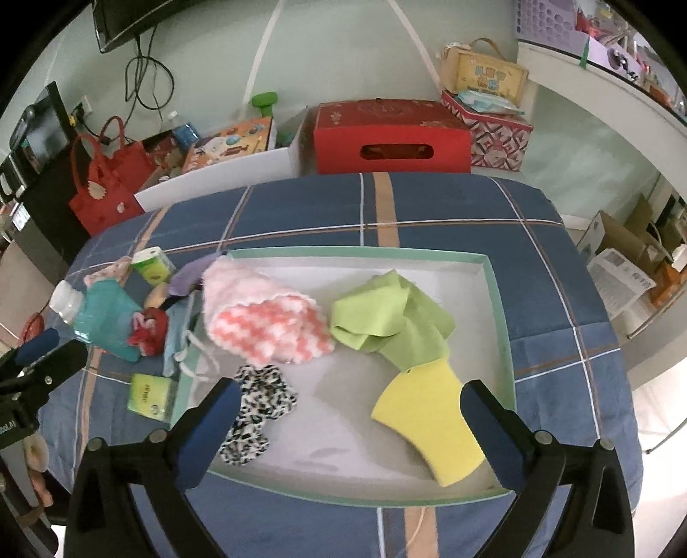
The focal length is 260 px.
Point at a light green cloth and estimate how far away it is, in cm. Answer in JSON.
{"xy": [387, 316], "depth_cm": 23.3}
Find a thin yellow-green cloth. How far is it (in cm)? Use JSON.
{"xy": [418, 405], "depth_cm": 18.1}
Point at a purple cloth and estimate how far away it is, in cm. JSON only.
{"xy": [189, 274], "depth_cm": 26.6}
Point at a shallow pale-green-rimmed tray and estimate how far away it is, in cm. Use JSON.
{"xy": [327, 452], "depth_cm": 19.5}
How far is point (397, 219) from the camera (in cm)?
33.2
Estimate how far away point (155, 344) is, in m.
0.241
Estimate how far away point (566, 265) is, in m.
0.266
